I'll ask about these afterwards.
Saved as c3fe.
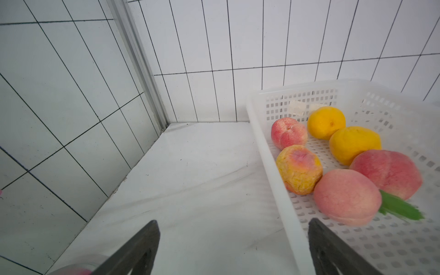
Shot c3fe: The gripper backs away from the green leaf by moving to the left.
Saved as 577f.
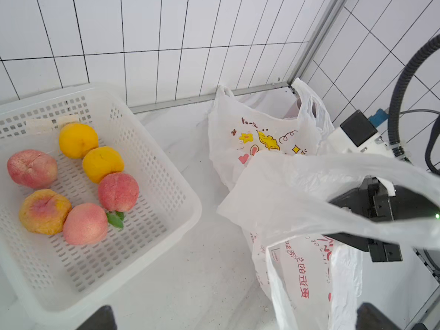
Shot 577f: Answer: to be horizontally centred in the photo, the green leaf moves right.
